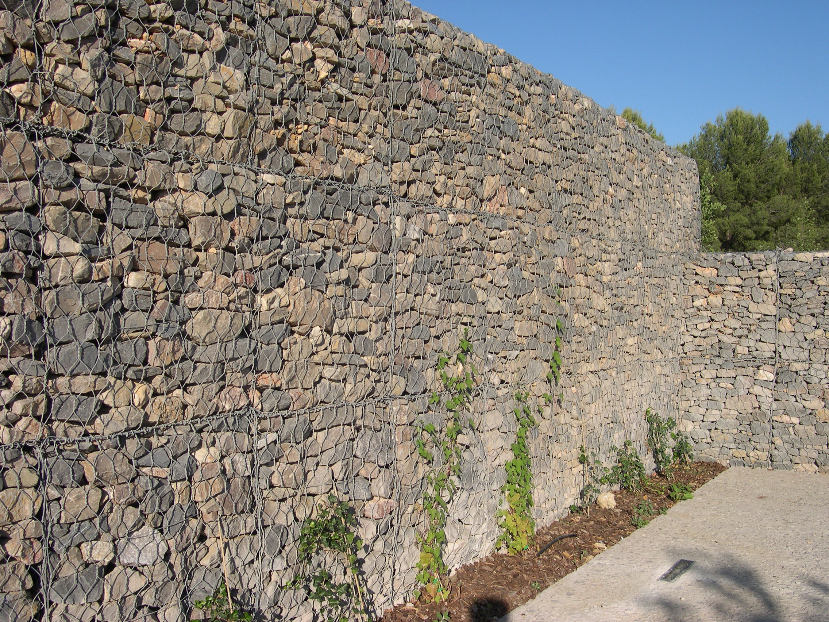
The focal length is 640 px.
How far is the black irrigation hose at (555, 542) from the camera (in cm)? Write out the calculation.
Edge pixels: (535, 555), (576, 533)
Physical span ~ 39.0 cm
Span in the image = sqrt((576 - 535)**2 + (555 - 533)**2) = 47 px
Depth = focal length * physical span / span in the image = 640 * 39.0 / 47 = 531.1 cm
